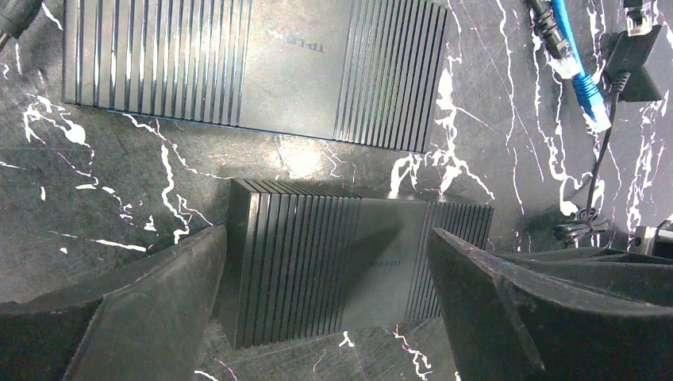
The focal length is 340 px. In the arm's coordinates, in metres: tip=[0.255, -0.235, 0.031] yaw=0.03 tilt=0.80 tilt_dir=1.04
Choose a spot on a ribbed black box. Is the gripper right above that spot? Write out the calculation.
Ribbed black box: pixel (328, 274)
Going straight down, the gripper lands at: (324, 234)
Gap right in the image ≈ -0.001 m
Gap up in the image ≈ -0.018 m
Image right, in the arm's axes = (cos(yaw), sin(yaw)) = (cos(0.03), sin(0.03)) = (1.000, 0.030)
Image up, in the arm's axes = (-sin(yaw), cos(yaw)) = (-0.030, 1.000)
Move = gap right × image right + gap up × image up = -0.001 × (1.000, 0.030) + (-0.018) × (-0.030, 1.000) = (0.000, -0.018) m
New position = tip + move = (0.255, -0.235) + (0.000, -0.018) = (0.255, -0.253) m
Length of the move = √(0.000² + (-0.018)²) = 0.018 m
Lined up (within 0.02 m)? 0.018 < 0.02, so yes
